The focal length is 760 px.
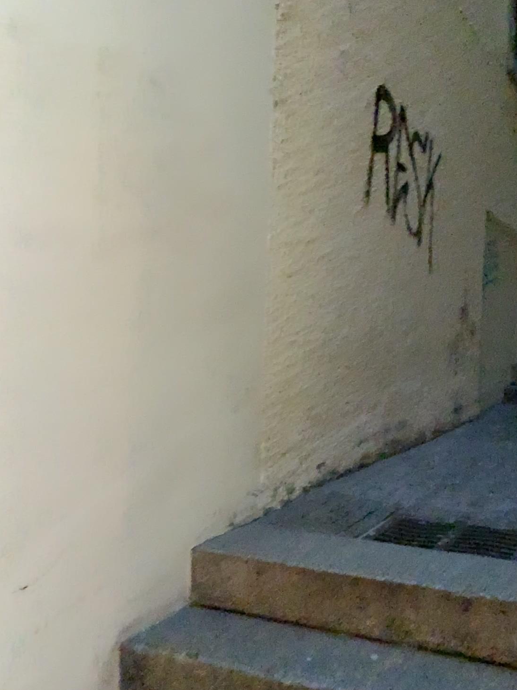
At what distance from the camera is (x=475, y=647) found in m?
1.87

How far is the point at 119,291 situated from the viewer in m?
2.05

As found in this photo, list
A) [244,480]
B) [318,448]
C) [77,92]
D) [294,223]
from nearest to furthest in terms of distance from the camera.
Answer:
[77,92] < [244,480] < [294,223] < [318,448]

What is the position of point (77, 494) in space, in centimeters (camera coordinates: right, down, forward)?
(-46, 38, 192)

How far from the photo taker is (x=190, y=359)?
2.37m

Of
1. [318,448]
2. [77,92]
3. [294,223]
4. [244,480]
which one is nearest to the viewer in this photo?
[77,92]

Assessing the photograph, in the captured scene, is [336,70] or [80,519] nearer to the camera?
[80,519]

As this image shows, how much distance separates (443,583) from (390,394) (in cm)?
194

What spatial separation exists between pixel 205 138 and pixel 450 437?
2909 millimetres

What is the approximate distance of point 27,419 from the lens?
5.80ft

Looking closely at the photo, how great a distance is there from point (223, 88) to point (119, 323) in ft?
3.01

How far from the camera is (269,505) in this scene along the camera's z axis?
9.25 ft

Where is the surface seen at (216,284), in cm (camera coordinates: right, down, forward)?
(-14, -20, 247)

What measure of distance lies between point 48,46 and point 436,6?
10.6 ft

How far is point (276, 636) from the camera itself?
209cm

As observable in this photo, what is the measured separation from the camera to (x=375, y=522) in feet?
8.98

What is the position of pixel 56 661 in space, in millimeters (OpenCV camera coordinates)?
(-497, 777, 1857)

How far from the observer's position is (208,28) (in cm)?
239

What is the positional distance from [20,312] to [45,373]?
163mm

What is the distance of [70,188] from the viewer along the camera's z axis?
6.15 ft

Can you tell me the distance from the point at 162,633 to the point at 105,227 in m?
1.13

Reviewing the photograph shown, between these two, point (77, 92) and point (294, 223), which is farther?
point (294, 223)
